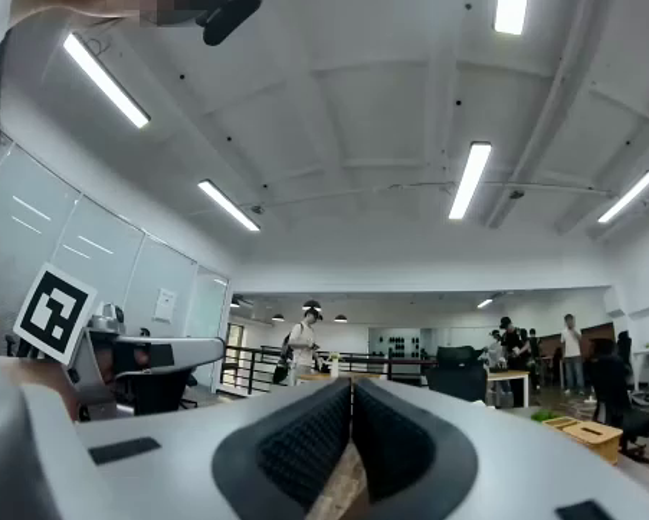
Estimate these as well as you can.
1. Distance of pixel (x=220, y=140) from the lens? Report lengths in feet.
9.3
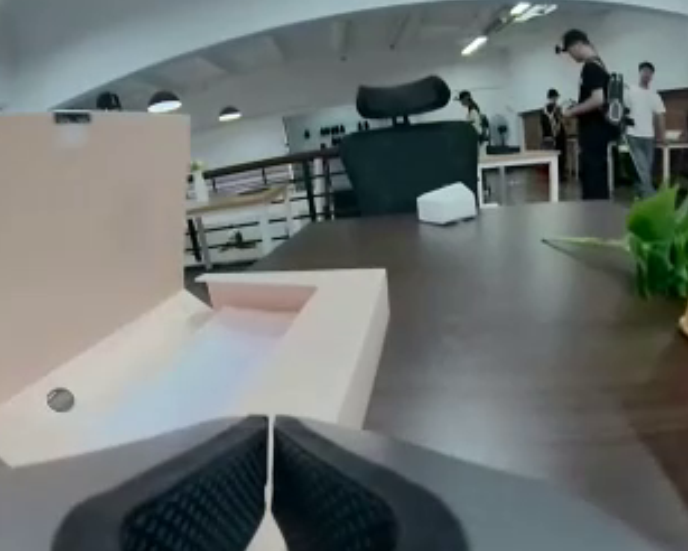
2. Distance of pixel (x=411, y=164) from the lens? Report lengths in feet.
3.9
